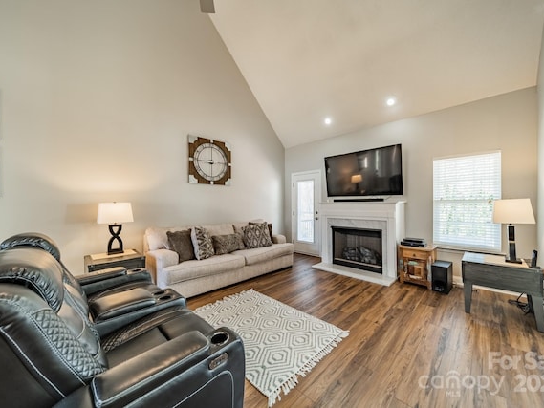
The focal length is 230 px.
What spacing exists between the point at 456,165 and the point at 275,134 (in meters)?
3.67

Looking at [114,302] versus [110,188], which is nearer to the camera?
[114,302]

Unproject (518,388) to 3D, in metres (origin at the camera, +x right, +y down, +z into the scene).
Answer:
(1.69, 1.26, 1.50)

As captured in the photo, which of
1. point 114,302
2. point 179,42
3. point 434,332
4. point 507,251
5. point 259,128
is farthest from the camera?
point 259,128

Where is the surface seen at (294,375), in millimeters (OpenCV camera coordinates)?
(175, 1264, 1685)

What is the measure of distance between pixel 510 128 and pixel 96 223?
5645 millimetres

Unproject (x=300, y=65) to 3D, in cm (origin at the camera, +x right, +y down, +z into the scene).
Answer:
(50, -233, 385)

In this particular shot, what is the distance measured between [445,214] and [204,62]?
15.5 ft

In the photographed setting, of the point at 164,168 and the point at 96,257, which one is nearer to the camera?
the point at 96,257

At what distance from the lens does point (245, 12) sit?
3.56 metres

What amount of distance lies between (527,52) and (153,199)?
17.1 ft

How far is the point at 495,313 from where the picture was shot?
2426 mm

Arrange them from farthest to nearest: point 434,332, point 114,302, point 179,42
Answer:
point 179,42, point 434,332, point 114,302

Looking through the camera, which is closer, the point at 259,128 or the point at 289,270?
the point at 289,270

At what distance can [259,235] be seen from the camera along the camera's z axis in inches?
166

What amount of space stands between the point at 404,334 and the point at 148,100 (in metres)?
4.46

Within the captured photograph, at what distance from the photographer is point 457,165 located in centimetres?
331

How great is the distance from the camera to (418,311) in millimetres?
2544

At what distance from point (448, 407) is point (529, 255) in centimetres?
269

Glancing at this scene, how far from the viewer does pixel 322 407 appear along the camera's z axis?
4.70ft

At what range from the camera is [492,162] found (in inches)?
119

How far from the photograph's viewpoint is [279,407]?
1449 mm

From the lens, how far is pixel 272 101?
491 cm
